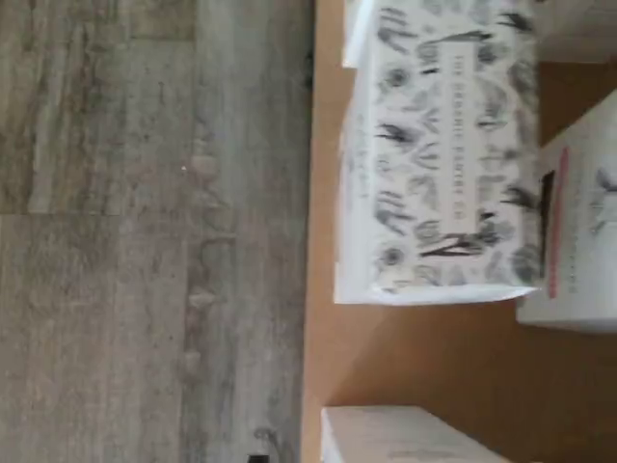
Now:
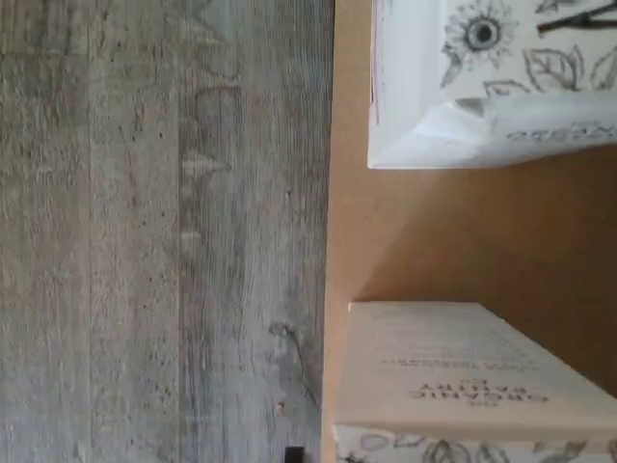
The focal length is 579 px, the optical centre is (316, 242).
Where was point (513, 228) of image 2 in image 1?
[442, 349]
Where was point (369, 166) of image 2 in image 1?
[335, 301]
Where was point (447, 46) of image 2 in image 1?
[375, 262]
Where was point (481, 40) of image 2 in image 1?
[391, 260]
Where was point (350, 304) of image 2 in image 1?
[323, 409]
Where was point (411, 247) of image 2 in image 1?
[367, 363]
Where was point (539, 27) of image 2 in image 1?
[419, 254]
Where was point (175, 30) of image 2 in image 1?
[188, 197]
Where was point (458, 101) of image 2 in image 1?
[382, 289]
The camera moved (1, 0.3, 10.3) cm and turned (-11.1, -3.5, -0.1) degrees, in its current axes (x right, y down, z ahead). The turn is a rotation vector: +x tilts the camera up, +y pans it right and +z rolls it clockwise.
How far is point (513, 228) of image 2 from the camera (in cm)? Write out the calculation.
Match in image 1: (442, 349)
Lens distortion: small
Corrected for the turn = (442, 349) rotated by (11.1, 3.5, 0.1) degrees = (477, 237)
Shift in x = 477 - 513 = -36 px
Pixels from centre = 477 - 316 = 161 px
Depth = (focal length · move right - pixels from centre · move ahead) / shift = (579 · 1 - 161 · 10.3) / (-36) = (579 - 1658.3) / (-36) = -1079.3 / (-36) = 30.0 cm
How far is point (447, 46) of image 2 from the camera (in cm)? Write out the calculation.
Match in image 1: (375, 262)
Lens distortion: small
Corrected for the turn = (375, 262) rotated by (11.1, 3.5, 0.1) degrees = (412, 149)
Shift in y = 149 - 46 = 103 px
Pixels from centre = 149 - 242 = -93 px
Depth = (focal length · move down - pixels from centre · move ahead) / shift = (579 · 0.3 - (-93) · 10.3) / 103 = (173.7 - (-957.9)) / 103 = 1131.6 / 103 = 11.0 cm
